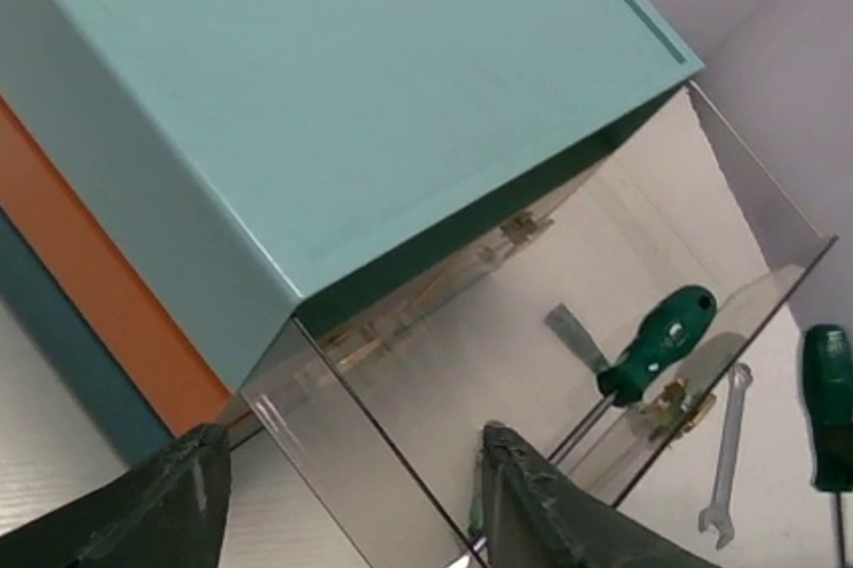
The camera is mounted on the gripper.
Q1. How far is the screwdriver at x=829, y=382 beyond where the jaws currently end, along the gripper axis in mm?
A1. Roughly 188 millimeters ahead of the tips.

Q2. Which side of the fingers is the screwdriver at x=829, y=382 on, and how far over in mm?
A2. It comes to 258 millimeters to the right.

